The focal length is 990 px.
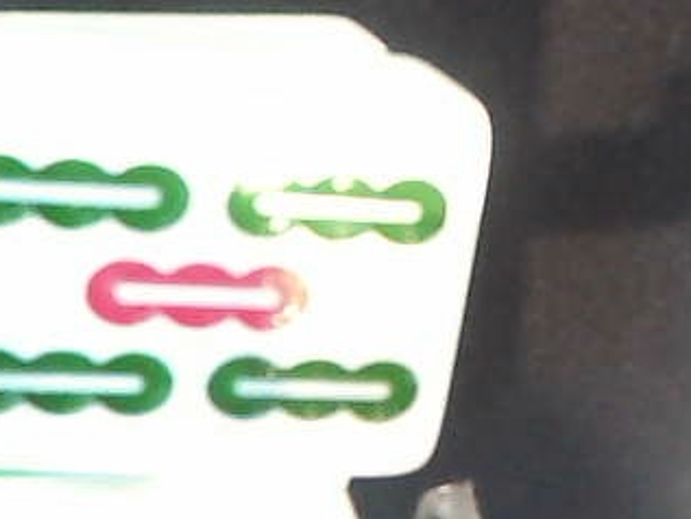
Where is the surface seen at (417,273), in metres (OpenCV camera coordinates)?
(0.006, 0.001, 0.084)

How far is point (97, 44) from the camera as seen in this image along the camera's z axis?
7.7 cm

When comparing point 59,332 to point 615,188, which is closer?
point 59,332

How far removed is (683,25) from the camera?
0.13m

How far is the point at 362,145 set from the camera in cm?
7.9

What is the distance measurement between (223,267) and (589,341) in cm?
8.0

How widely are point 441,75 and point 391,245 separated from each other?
47 millimetres

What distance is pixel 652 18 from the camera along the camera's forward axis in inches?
5.00

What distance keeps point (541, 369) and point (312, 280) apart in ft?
0.24

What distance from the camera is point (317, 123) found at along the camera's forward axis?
7.8cm

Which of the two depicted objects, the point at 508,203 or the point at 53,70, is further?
the point at 508,203

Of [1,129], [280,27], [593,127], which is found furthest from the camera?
[593,127]

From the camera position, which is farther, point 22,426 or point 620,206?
point 620,206

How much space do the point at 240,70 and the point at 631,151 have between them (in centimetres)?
7.3

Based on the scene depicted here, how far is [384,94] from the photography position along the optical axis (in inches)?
3.12

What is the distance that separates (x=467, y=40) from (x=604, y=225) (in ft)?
0.11

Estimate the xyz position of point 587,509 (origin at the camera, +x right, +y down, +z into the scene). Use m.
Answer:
(0.036, 0.037, 0.159)

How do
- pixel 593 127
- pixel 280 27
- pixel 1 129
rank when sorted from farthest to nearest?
pixel 593 127 → pixel 280 27 → pixel 1 129

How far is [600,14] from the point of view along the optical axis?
125 millimetres

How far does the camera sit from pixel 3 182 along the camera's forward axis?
74mm

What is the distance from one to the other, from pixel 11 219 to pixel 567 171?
0.08 meters

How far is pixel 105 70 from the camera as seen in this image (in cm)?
7.4

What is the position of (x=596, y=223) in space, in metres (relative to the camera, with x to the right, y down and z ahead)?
(0.034, -0.005, 0.139)
